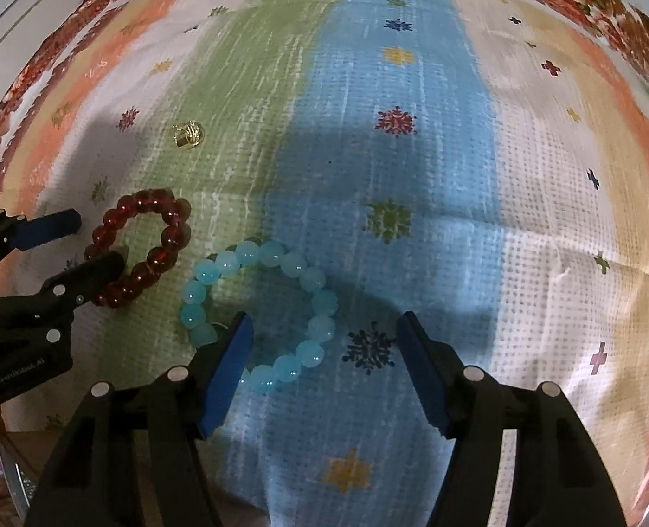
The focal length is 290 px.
### What distance is the point at 556,181 from the camera at, in cm? Digits only.
12.2

### How far is the point at 327,422 away from the point at 450,284, in cm? Digits only.
8.0

### Depth-wise, the point at 356,37 or the point at 450,284: which comes first?
point at 450,284

### Can you tell how far the point at 426,437 is from the camera, in cm? Digits only.
10.2

### Is the camera closer to the point at 192,363 than to the point at 327,422? (yes/no)
yes

